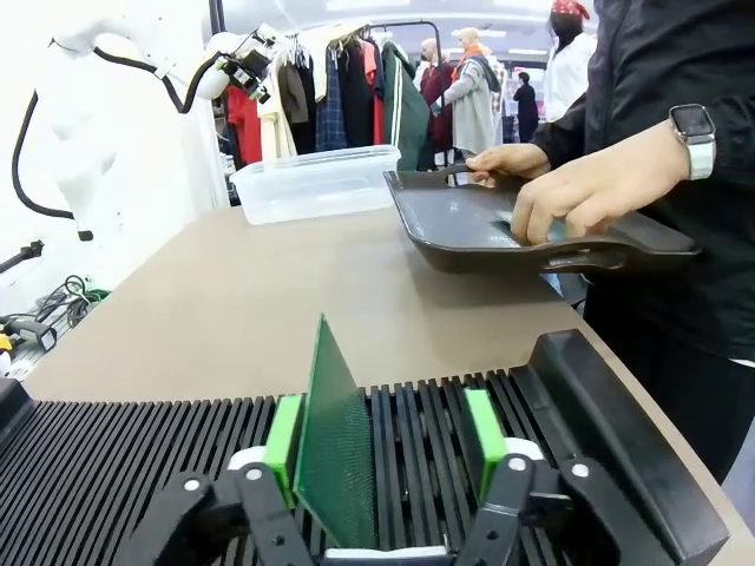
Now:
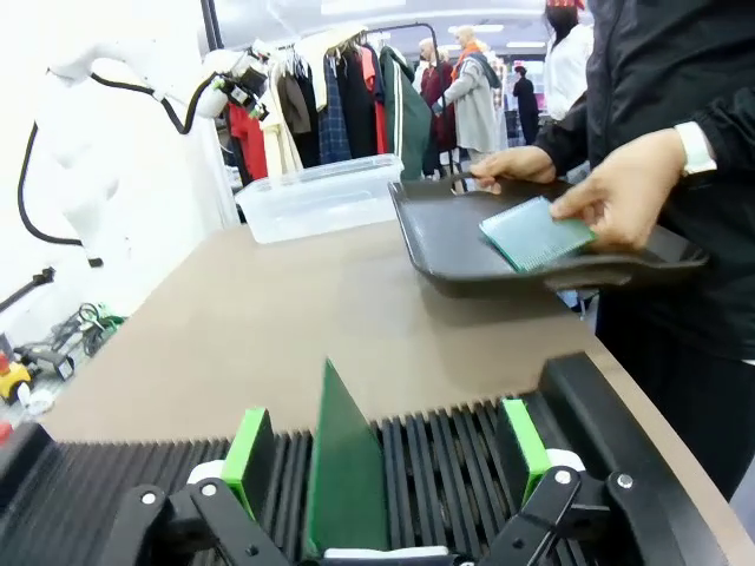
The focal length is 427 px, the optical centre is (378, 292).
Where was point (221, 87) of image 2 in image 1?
[224, 68]
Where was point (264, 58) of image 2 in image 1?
[269, 42]
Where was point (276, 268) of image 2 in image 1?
[267, 247]
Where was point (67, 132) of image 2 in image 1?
[67, 103]
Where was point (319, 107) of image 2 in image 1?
[318, 98]
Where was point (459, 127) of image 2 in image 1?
[456, 129]
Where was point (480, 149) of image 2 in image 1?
[475, 151]
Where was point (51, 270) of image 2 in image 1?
[39, 244]
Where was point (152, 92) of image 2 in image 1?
[154, 70]
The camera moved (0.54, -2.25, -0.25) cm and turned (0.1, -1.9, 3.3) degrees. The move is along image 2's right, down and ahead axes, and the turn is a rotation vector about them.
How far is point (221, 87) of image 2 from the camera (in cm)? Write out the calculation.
Match in image 1: (224, 68)
Lens distortion: too large to triangulate
Estimated depth: about 75.5 cm
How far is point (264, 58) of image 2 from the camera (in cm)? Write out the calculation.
Match in image 1: (269, 42)
Lens distortion: too large to triangulate
Estimated depth: about 80.4 cm
